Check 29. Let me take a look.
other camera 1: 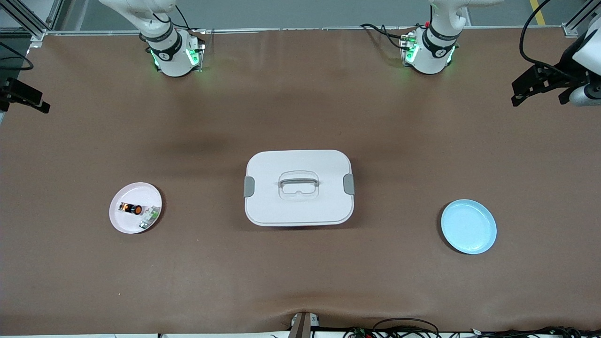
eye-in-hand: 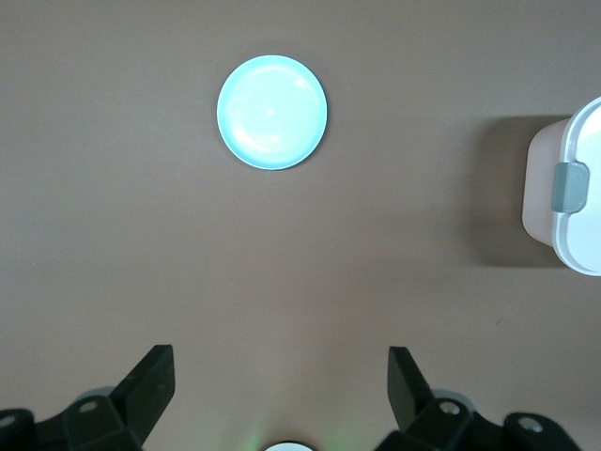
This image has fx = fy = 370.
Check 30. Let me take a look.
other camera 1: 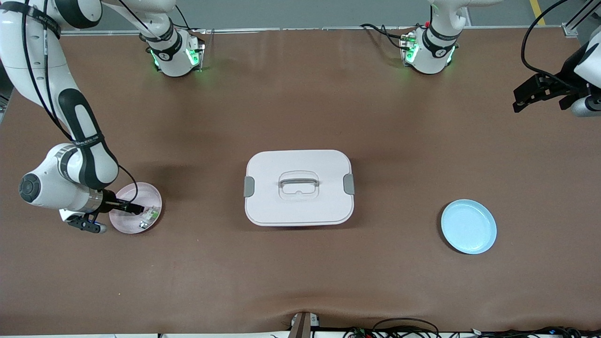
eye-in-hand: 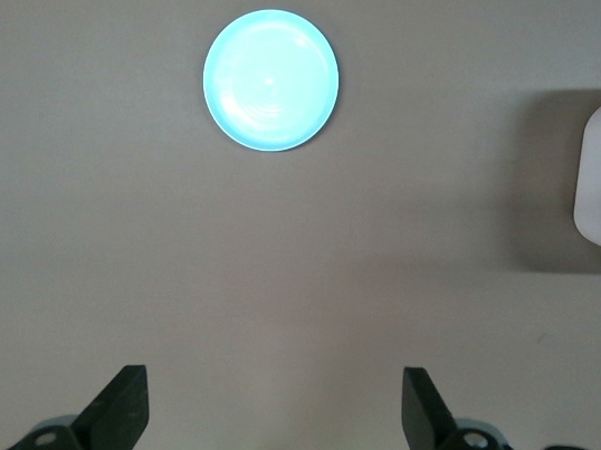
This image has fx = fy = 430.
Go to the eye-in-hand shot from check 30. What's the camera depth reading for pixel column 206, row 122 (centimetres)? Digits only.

62.1

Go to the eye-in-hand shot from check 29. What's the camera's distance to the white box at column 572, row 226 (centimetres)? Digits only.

47.6

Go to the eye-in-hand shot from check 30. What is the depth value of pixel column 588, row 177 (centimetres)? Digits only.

55.9

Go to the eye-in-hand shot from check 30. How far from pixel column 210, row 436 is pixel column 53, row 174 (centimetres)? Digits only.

48.6

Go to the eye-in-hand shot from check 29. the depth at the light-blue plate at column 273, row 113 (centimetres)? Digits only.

61.6

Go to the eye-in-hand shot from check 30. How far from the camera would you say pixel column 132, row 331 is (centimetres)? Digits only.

68.7

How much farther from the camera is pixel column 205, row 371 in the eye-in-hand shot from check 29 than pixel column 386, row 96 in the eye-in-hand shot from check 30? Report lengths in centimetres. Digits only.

11.0

